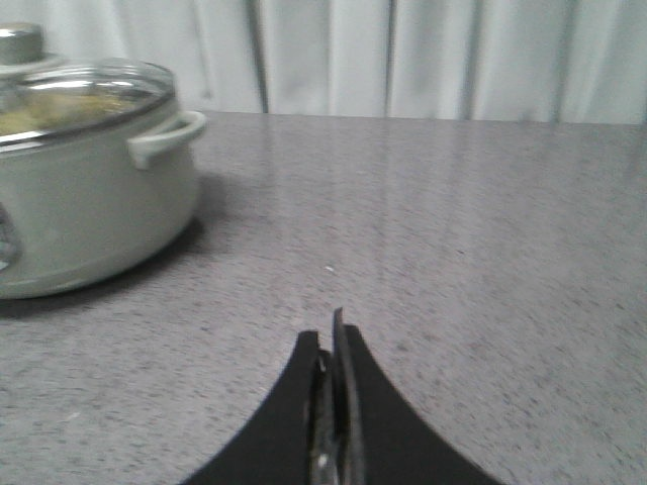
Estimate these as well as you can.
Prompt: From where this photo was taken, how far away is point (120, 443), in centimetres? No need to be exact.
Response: 29 cm.

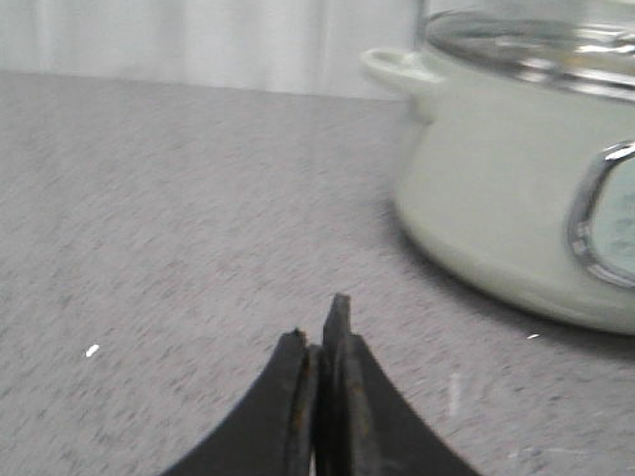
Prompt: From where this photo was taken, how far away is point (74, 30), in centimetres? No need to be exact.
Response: 71 cm.

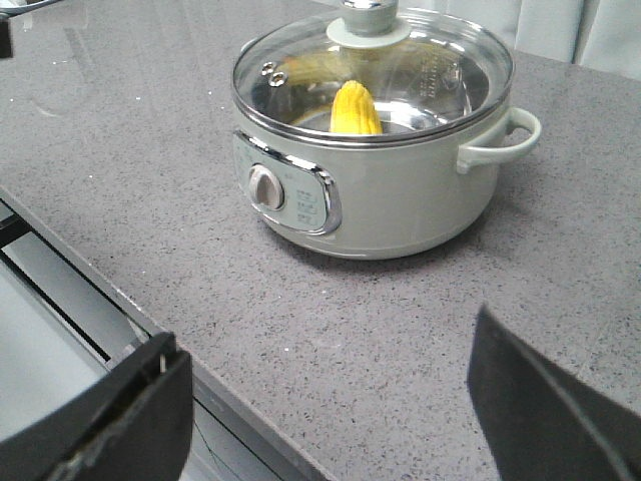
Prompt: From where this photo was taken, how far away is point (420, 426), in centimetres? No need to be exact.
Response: 34 cm.

